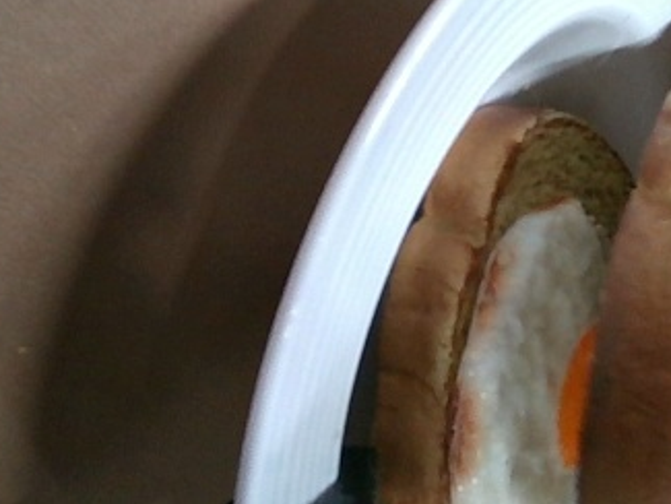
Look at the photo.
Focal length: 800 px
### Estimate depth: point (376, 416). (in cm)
Around 16.6 centimetres

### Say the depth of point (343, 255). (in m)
Around 0.121 metres

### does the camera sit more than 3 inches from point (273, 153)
Yes

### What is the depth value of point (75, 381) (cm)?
Around 14.4 centimetres

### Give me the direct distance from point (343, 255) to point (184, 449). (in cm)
Around 7.0 centimetres

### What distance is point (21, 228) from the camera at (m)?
Around 0.127 metres

